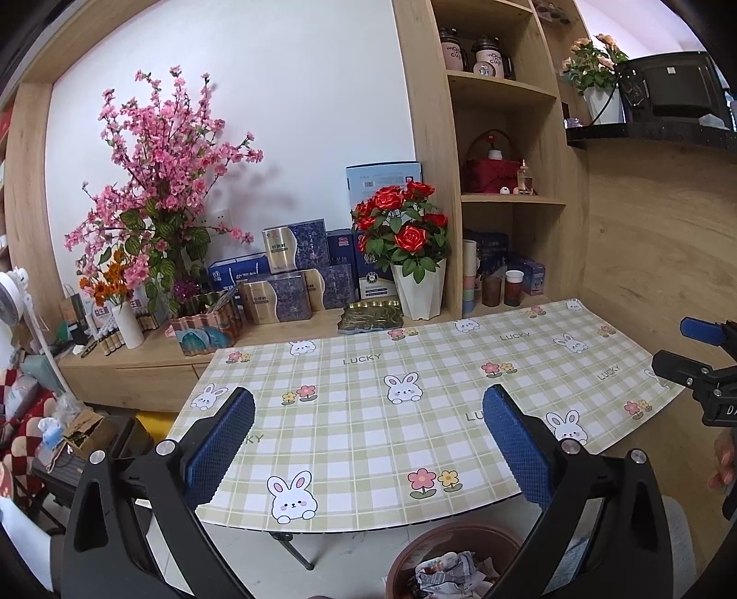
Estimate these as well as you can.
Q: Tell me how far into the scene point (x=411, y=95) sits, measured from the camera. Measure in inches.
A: 33.0 in.
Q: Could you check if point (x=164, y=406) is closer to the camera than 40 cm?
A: No.
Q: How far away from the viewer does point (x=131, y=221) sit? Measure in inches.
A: 27.8 in.
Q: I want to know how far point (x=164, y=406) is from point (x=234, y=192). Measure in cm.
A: 91.3 cm.
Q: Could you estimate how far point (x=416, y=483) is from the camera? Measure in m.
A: 0.356 m.
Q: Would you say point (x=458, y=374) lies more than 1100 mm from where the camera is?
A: No.
